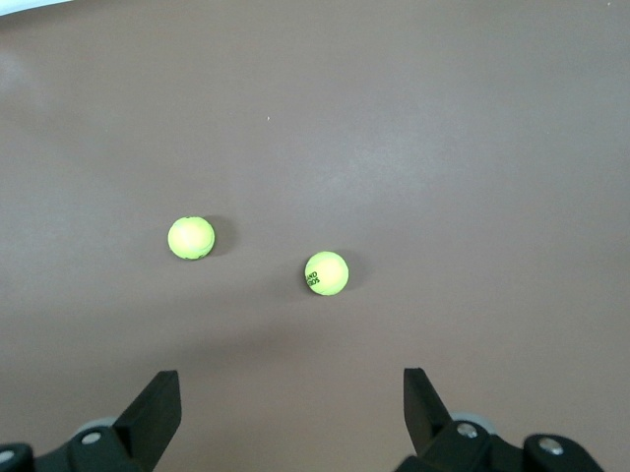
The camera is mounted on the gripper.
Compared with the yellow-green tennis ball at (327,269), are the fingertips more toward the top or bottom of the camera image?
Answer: bottom
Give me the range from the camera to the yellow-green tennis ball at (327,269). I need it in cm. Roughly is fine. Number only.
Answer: 57
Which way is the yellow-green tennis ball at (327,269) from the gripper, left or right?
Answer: right
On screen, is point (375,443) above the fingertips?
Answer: no
